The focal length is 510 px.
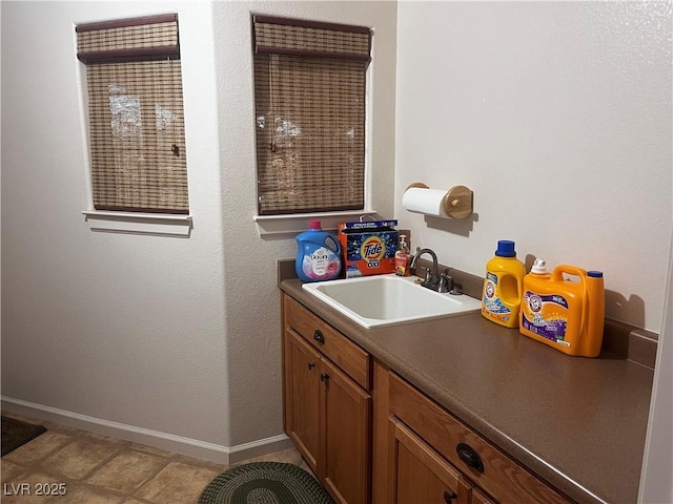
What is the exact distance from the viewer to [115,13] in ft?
6.97

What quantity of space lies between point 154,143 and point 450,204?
1.29 metres

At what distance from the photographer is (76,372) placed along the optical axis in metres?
2.52

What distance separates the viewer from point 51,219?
7.95ft

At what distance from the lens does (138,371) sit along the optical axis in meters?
2.39

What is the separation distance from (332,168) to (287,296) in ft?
2.02

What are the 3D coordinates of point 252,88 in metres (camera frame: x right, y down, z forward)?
(-0.34, -0.67, 2.07)

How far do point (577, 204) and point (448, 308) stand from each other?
59 cm

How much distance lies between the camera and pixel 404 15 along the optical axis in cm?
219

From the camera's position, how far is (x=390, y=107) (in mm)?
2301

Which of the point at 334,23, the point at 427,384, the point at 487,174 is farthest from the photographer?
the point at 334,23

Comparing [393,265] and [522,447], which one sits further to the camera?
[393,265]

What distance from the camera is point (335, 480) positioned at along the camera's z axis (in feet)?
5.94

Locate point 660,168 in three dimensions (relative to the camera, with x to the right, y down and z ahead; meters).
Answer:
(0.78, -0.20, 1.21)

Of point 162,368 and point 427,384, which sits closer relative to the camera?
point 427,384

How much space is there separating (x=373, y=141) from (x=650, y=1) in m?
1.24

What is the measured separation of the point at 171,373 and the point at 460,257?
1403 mm

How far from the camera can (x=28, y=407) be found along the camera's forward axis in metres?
2.68

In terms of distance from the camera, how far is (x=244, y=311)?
2203mm

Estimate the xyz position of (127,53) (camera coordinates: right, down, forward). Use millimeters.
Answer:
(-872, -833, 2111)

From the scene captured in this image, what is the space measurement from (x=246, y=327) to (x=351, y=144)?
950 millimetres

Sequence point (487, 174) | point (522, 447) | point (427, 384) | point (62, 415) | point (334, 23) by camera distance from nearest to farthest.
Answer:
point (522, 447)
point (427, 384)
point (487, 174)
point (334, 23)
point (62, 415)

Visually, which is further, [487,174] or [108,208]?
[108,208]
